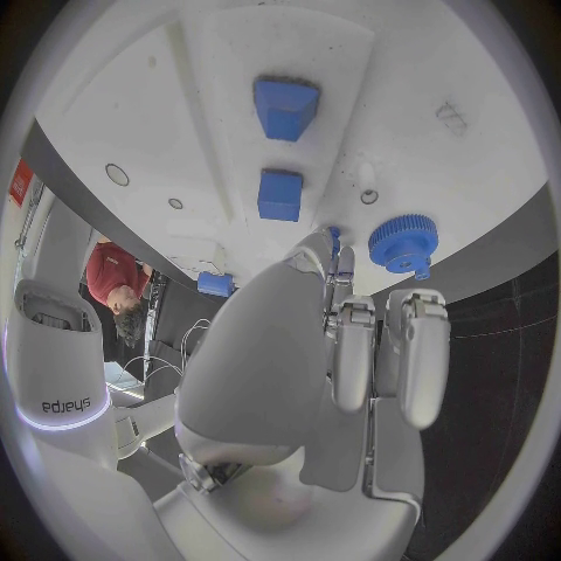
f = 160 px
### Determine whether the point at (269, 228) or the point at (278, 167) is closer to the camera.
the point at (278, 167)

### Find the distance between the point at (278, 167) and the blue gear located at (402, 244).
around 3.9 inches

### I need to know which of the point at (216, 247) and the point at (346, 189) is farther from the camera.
the point at (216, 247)

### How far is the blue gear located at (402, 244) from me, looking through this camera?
around 3.9 inches

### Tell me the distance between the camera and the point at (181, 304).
around 42.2 inches

